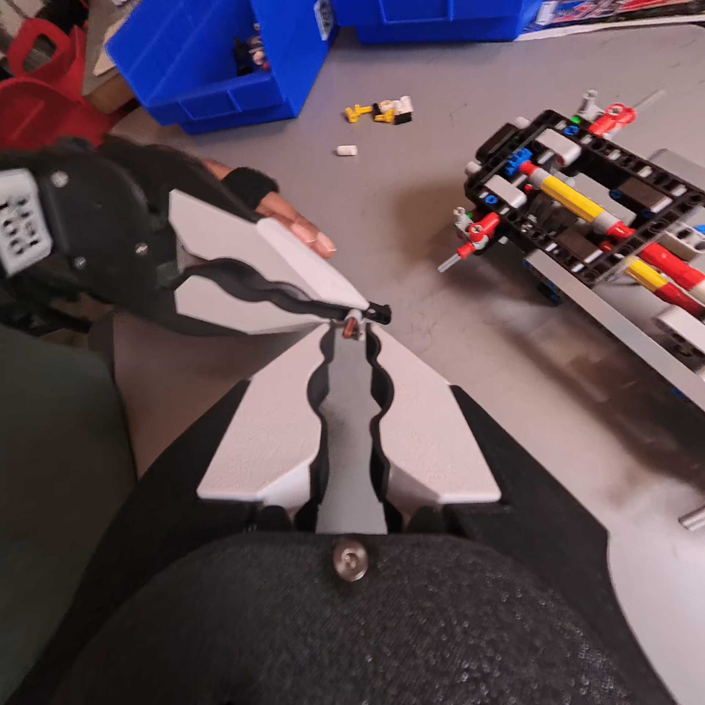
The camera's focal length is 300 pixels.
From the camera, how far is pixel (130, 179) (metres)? I'd estimate 0.131 m.
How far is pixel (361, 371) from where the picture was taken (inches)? It's 8.1 in away.
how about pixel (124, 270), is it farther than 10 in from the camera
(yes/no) No.
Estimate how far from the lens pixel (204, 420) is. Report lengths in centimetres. Roughly 8.0 cm from the viewpoint.
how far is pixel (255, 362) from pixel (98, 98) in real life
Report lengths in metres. Roughly 0.601 m in a straight line.
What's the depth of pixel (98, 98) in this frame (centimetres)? Looks like 48.8 cm.
